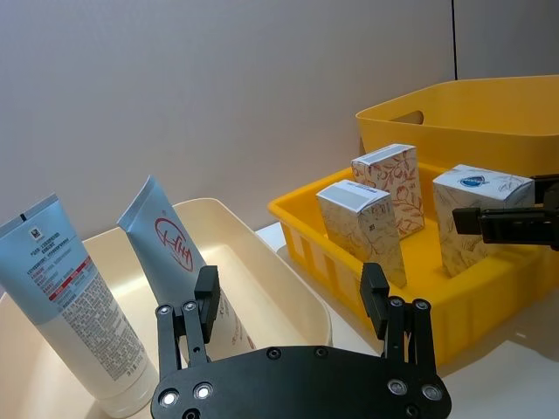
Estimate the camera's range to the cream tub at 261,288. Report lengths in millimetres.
368
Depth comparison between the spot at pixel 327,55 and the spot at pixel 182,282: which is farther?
spot at pixel 327,55
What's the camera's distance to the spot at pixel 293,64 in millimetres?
462
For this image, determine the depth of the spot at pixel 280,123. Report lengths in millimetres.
481
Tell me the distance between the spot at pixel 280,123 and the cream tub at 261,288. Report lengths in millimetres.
235
